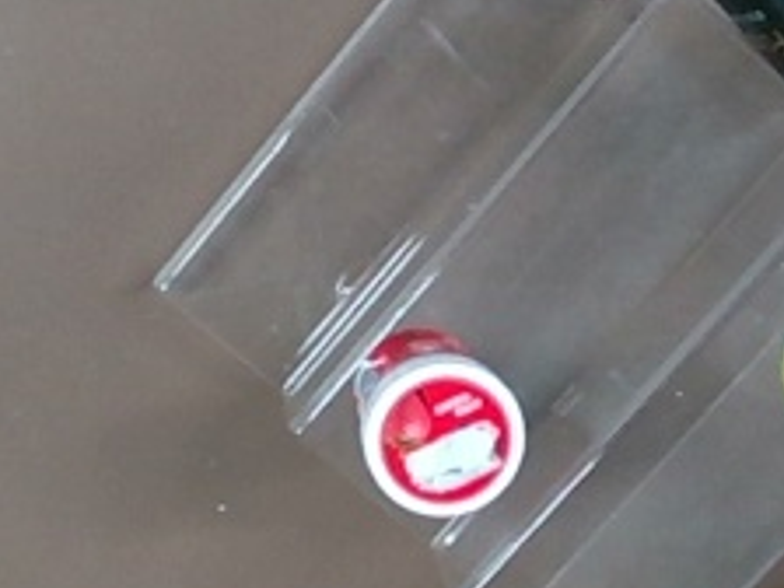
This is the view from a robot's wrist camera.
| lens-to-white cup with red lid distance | 41.1 cm |
